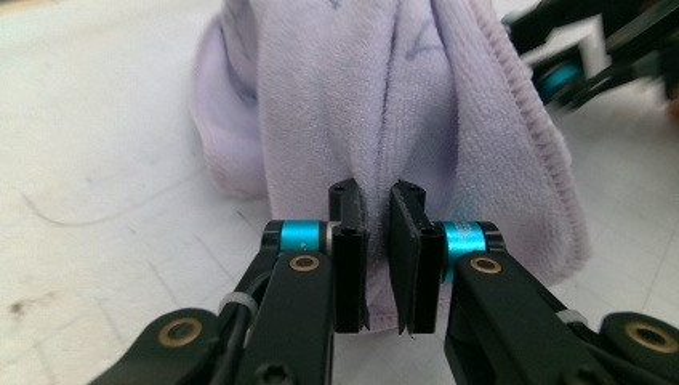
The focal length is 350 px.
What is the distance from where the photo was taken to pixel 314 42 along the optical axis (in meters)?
0.10

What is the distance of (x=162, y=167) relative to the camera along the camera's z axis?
0.17 metres

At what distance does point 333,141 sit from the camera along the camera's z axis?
0.313 feet

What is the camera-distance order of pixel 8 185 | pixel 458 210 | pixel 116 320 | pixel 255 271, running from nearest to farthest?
pixel 255 271, pixel 458 210, pixel 116 320, pixel 8 185

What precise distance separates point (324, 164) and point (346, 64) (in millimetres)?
27

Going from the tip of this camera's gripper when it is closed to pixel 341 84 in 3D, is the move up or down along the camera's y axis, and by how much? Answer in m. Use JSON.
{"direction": "up", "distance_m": 0.036}

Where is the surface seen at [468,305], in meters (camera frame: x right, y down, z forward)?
(0.024, 0.021, 0.065)

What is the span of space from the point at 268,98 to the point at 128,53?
0.599 ft

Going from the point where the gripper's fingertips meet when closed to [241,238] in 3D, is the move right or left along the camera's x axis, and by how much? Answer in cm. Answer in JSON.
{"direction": "left", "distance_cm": 5.0}

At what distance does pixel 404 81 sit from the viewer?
0.290ft

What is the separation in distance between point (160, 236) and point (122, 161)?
0.05m

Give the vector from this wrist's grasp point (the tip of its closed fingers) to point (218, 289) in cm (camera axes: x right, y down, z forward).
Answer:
(-5.5, 2.9, 1.6)

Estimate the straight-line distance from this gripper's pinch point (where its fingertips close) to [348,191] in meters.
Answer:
0.03

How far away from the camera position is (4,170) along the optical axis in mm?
158

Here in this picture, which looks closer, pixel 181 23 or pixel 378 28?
pixel 378 28

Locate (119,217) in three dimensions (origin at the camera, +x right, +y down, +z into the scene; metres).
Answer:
(-0.093, 0.010, 0.146)

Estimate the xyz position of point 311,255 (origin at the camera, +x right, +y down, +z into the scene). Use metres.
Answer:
(-0.006, 0.013, 0.071)

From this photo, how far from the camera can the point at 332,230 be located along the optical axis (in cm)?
7.6

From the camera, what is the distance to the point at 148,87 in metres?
0.20

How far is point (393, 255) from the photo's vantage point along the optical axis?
0.09 metres

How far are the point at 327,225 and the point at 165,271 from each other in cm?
8.3

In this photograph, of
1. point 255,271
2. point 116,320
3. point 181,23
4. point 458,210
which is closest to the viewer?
point 255,271

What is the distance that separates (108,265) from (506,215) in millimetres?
141

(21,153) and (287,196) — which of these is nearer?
(287,196)

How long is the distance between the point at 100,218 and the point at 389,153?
0.13 m

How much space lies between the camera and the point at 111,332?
4.61 inches

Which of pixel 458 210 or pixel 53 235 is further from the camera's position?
pixel 53 235
